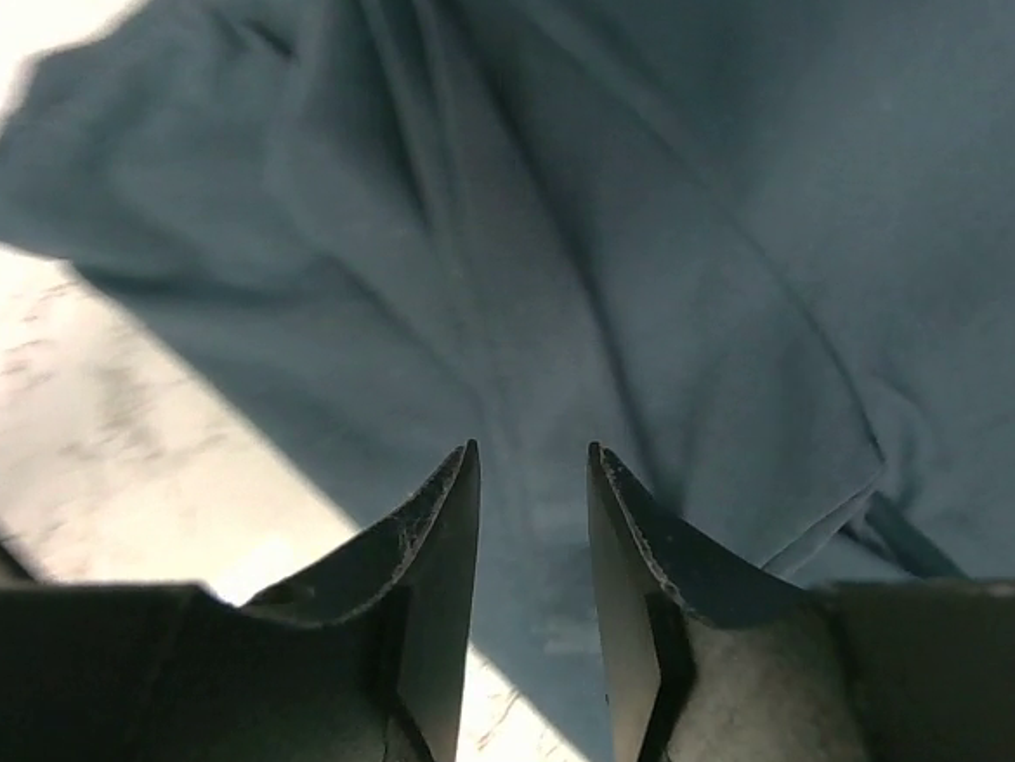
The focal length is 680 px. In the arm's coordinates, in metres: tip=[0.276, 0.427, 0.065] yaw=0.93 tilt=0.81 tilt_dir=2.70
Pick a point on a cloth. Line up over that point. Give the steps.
Cloth: pixel (741, 219)
Where the gripper would land: (569, 427)
Error right in the picture ≈ 0.048 m
Error up in the picture ≈ 0.058 m
Picture right, in the arm's axes = (cos(yaw), sin(yaw)) = (cos(0.93), sin(0.93)) = (0.598, 0.802)
Picture up, in the arm's axes = (-sin(yaw), cos(yaw)) = (-0.802, 0.598)
Move = error right × picture right + error up × picture up = 0.048 × (0.598, 0.802) + 0.058 × (-0.802, 0.598) = (-0.018, 0.073) m
Goal = tip + move = (0.276, 0.427) + (-0.018, 0.073) = (0.258, 0.500) m
Distance to move = √((-0.018)² + 0.073²) = 0.075 m
Lined up already (within 0.02 m)? 0.075 ≥ 0.02, so no
